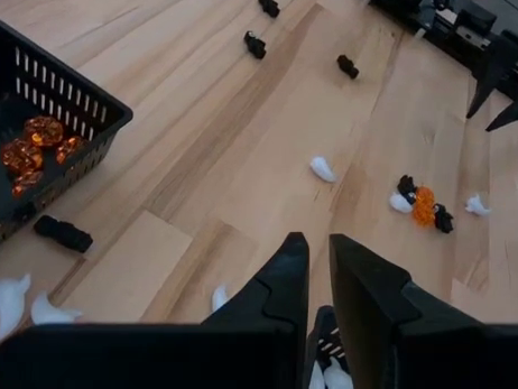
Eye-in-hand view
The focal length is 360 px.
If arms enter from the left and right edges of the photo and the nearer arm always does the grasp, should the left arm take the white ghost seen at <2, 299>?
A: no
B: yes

B

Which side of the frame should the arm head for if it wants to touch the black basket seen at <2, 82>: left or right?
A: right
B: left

B

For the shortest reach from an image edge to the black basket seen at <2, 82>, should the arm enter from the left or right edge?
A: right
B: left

B

